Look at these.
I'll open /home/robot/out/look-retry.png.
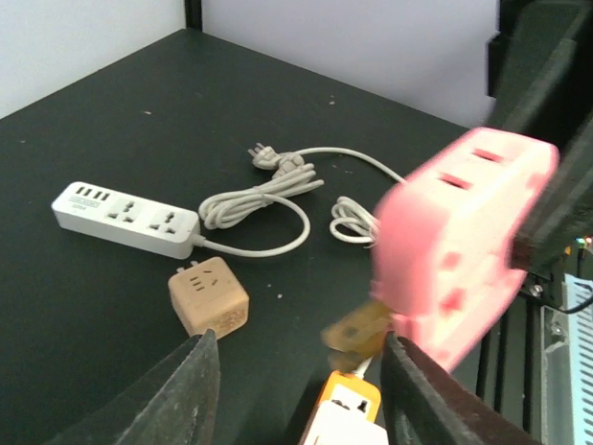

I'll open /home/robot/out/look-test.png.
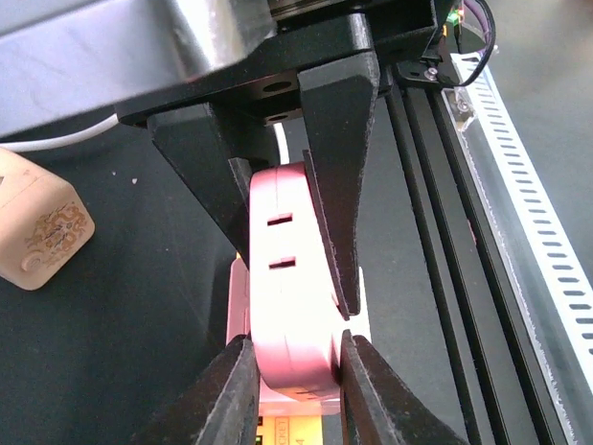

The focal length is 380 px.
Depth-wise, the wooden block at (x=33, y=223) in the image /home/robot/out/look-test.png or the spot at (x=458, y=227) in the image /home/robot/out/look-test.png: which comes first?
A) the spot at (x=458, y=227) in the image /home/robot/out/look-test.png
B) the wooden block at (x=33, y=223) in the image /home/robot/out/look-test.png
B
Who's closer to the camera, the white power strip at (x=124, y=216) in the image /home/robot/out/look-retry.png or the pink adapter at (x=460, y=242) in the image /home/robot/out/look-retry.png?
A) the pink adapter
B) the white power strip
A
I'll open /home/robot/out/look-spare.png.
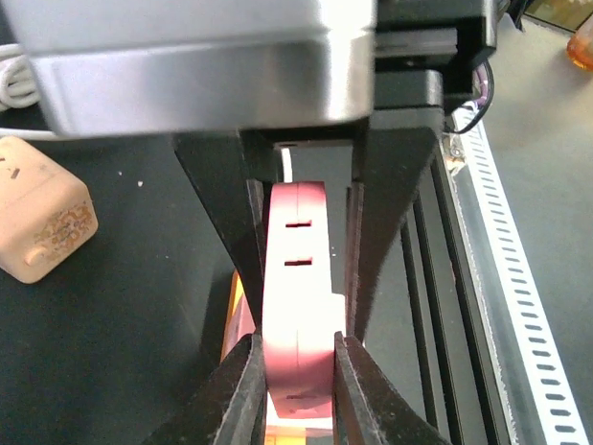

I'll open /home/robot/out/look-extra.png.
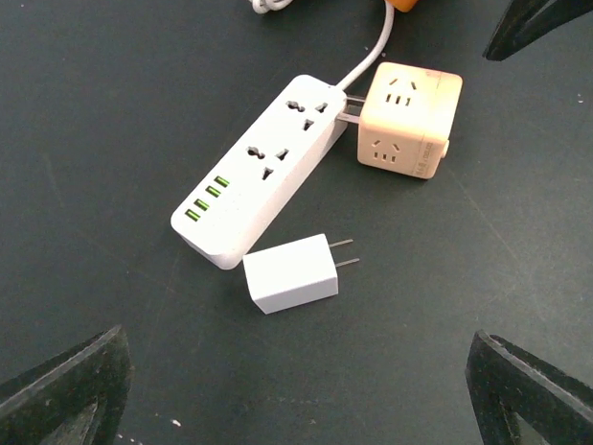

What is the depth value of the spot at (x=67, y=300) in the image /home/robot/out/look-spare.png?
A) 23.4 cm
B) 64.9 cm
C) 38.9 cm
A
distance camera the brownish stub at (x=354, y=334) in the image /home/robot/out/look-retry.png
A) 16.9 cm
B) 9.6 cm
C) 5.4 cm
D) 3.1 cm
B
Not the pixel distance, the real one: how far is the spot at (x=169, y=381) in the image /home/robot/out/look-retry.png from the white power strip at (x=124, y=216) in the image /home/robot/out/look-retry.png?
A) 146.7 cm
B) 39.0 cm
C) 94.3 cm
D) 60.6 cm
B
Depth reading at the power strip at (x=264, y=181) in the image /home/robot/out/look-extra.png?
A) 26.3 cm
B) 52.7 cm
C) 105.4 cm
A
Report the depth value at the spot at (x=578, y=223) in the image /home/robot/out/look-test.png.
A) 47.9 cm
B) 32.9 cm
B
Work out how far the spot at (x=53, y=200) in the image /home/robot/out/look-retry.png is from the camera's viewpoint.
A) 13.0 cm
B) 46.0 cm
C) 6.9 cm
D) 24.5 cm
B
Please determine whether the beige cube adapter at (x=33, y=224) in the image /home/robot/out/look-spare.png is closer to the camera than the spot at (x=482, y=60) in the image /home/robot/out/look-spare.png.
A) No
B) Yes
A
